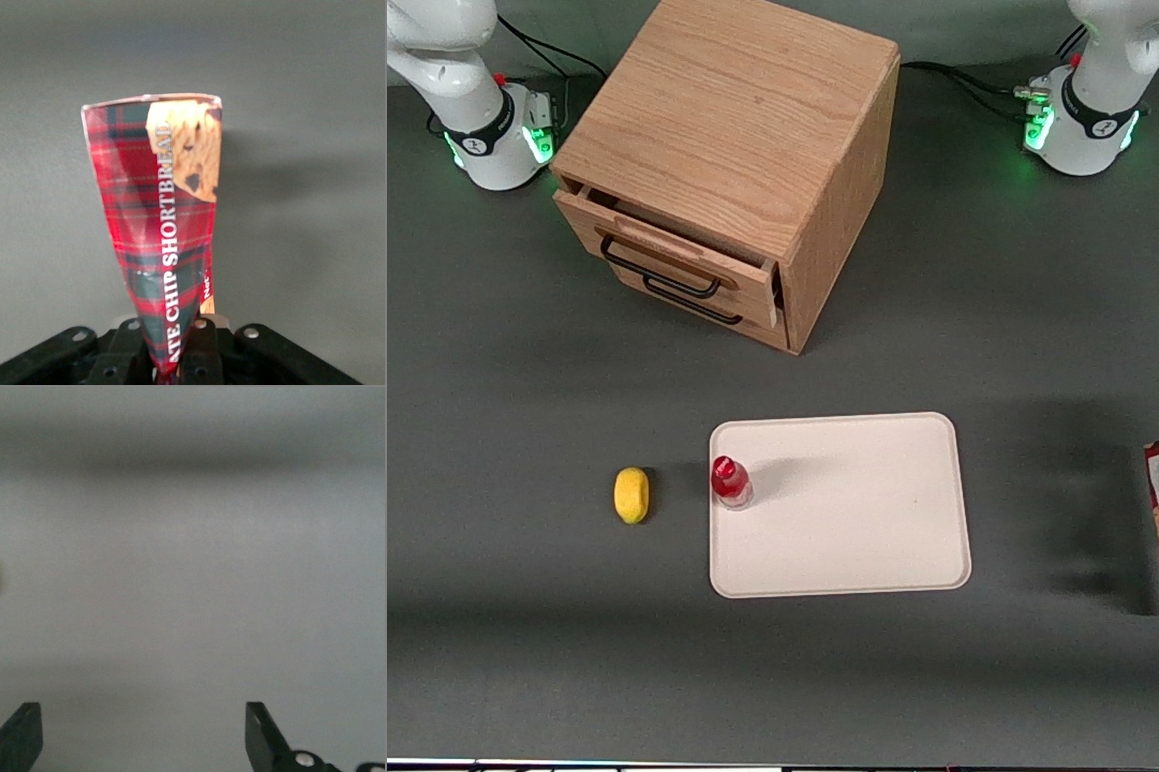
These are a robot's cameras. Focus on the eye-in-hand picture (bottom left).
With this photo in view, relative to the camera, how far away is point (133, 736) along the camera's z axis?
0.613 m

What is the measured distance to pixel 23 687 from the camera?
0.586 metres

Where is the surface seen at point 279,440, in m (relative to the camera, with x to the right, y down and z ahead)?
(0.136, -0.219, 0.583)

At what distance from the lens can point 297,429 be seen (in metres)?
0.585

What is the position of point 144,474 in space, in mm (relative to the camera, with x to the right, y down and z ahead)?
(-77, -169, 568)

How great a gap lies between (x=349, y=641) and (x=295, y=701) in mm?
138

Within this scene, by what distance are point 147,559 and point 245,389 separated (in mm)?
304

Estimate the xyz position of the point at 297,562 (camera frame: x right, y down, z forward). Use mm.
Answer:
(173, -27, 606)

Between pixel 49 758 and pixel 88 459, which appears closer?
pixel 88 459

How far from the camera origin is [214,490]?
22.87 inches

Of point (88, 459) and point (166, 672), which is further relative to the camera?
point (166, 672)

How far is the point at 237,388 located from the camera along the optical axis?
1.858 feet

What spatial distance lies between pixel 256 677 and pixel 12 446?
0.549 meters

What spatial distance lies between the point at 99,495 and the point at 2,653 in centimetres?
30.9

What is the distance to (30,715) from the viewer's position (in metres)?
0.126

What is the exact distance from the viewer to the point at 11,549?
1.831 ft

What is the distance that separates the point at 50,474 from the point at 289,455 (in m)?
0.380

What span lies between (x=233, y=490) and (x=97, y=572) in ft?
0.843

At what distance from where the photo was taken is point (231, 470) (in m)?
0.580

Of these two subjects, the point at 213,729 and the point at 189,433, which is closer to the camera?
the point at 189,433

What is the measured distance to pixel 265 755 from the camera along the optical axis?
11.3cm
